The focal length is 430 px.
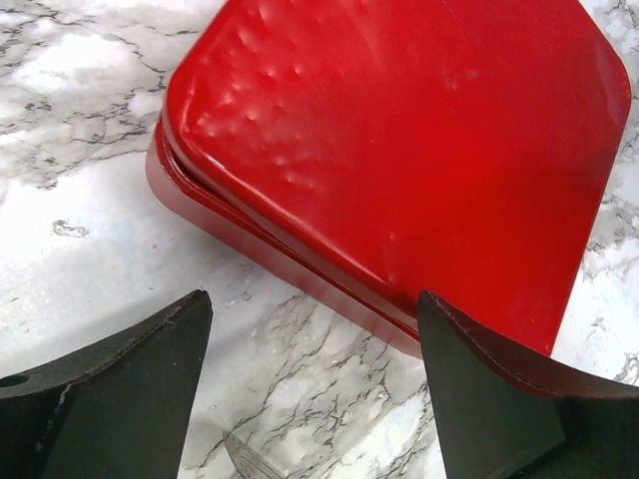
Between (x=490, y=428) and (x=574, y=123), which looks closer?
(x=490, y=428)

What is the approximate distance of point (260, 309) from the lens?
0.20m

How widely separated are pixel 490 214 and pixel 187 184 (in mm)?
117

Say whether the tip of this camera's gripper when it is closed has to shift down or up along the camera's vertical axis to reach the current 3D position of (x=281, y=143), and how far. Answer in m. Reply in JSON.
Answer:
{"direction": "up", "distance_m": 0.051}

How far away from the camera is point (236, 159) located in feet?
0.42

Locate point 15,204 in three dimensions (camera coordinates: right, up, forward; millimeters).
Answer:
(-115, 13, 167)

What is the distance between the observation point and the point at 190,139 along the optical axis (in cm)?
12.4

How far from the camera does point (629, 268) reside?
1.080 ft

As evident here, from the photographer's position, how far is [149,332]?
103mm

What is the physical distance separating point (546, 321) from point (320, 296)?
10.2 cm

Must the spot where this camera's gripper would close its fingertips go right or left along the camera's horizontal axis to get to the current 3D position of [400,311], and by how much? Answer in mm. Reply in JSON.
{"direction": "right", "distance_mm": 32}

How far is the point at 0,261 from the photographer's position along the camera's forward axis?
164mm

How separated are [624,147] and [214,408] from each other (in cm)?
35.1

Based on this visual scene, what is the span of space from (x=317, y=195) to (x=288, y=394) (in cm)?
11.5

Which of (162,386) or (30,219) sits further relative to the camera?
(30,219)

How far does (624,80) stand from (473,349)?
0.21 meters

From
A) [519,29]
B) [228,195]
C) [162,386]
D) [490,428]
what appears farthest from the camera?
[519,29]

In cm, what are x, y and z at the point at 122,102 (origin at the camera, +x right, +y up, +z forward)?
(-8.2, 5.7, 18.3)

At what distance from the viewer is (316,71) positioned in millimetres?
143

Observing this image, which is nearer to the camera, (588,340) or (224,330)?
(224,330)

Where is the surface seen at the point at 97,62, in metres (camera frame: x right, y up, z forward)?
(-0.091, 0.072, 0.179)

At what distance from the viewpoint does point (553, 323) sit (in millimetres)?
188

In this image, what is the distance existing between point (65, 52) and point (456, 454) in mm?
198

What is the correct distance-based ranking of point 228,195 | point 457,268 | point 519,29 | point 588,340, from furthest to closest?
point 588,340
point 519,29
point 457,268
point 228,195

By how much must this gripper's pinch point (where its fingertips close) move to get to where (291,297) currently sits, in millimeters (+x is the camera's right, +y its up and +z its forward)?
(-11, -8, 63)

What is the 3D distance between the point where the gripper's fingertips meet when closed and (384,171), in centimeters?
5.1

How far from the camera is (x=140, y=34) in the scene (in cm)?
18.6
